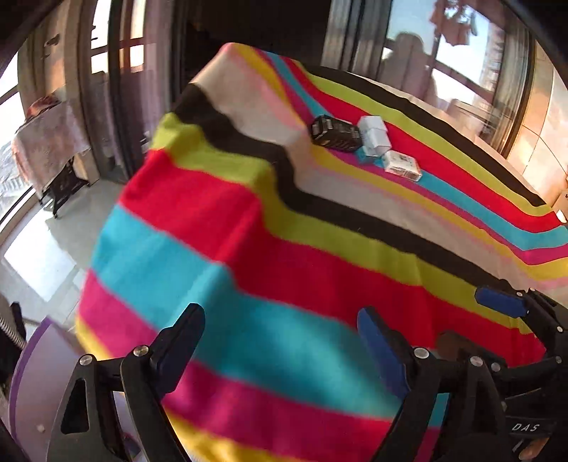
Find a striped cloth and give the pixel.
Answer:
(249, 249)

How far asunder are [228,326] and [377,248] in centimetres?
16.5

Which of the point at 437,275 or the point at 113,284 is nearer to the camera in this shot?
the point at 113,284

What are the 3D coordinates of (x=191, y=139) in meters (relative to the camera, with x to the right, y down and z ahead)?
(-0.092, -0.104, 0.196)

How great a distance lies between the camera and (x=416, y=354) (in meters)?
0.064

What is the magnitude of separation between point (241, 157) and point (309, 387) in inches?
8.30

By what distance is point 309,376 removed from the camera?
126 mm

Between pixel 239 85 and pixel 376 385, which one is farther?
pixel 239 85

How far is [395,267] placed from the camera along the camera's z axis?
20.3cm

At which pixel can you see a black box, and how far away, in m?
[336, 134], 0.318 m

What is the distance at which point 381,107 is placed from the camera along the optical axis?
0.374 meters

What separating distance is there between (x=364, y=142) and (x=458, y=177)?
231 mm

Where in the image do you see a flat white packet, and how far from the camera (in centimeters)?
(402,165), 33.0 centimeters

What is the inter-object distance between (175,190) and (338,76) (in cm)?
44.8

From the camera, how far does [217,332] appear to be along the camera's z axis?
0.137 metres

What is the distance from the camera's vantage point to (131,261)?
14.5cm

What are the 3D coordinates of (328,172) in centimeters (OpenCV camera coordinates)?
(6.8, -9.8, 30.2)

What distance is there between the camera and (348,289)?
17.9 cm

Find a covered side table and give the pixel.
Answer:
(50,142)

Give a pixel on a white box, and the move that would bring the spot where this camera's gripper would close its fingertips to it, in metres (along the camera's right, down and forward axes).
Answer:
(373, 135), offset (0.166, -0.223, 0.207)

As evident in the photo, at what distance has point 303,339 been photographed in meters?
0.142
